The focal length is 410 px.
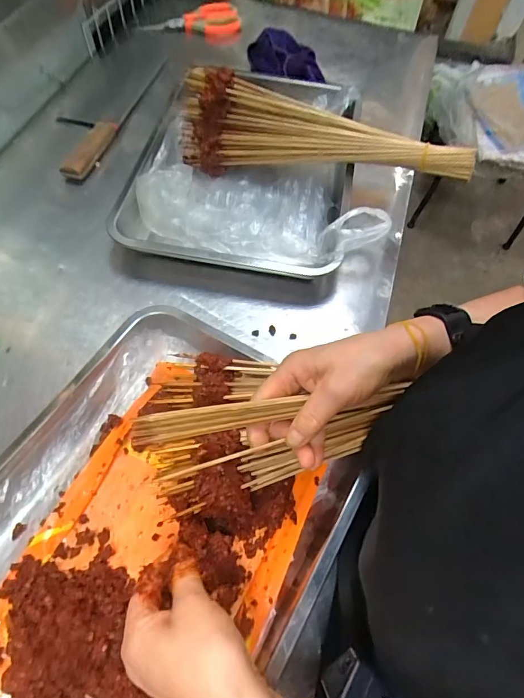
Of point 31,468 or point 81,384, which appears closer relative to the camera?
point 31,468

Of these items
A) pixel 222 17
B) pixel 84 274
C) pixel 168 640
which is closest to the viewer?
pixel 168 640

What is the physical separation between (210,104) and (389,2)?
849mm

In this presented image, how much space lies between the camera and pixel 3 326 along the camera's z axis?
18.75 inches

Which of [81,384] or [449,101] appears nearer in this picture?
[81,384]

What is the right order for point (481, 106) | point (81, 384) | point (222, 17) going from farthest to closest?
point (481, 106), point (222, 17), point (81, 384)

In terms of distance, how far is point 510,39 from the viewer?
181.7cm

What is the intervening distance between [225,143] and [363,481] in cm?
48.5

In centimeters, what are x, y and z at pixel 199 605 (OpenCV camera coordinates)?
(-3.9, 16.2, 25.5)

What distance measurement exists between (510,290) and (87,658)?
466 mm

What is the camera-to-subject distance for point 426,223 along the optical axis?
141.1 centimetres

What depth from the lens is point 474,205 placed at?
56.92 inches

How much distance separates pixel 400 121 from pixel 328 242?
21.03 inches

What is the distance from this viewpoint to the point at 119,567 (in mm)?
355

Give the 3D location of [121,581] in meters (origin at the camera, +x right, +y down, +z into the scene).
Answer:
(-0.119, 0.197, 0.345)

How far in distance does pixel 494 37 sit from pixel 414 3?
101.1 centimetres

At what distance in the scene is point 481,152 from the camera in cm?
110.2

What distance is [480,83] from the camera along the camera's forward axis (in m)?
1.238

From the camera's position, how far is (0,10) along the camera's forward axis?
2.718 feet

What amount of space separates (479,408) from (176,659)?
0.225 meters

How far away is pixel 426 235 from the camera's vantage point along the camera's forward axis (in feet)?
4.644

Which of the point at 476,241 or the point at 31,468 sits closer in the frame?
the point at 31,468

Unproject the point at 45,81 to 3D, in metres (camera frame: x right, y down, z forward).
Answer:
(-0.374, -0.463, 0.723)
